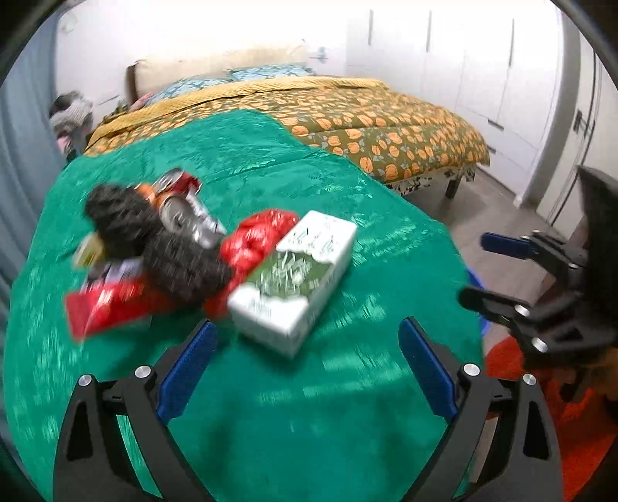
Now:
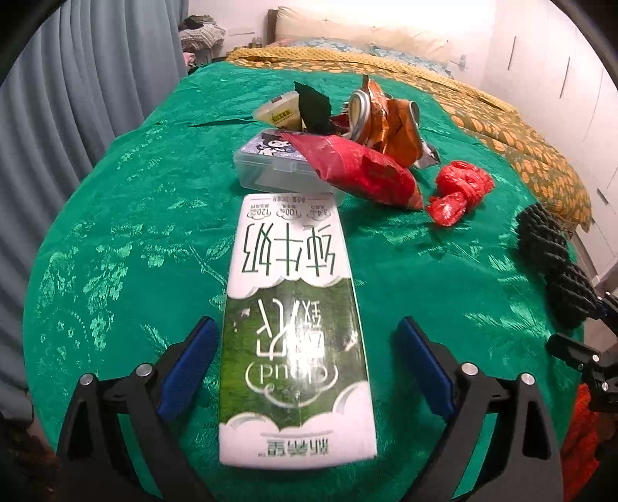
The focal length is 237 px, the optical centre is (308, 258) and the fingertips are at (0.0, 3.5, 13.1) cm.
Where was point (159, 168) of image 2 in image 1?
[44, 320]
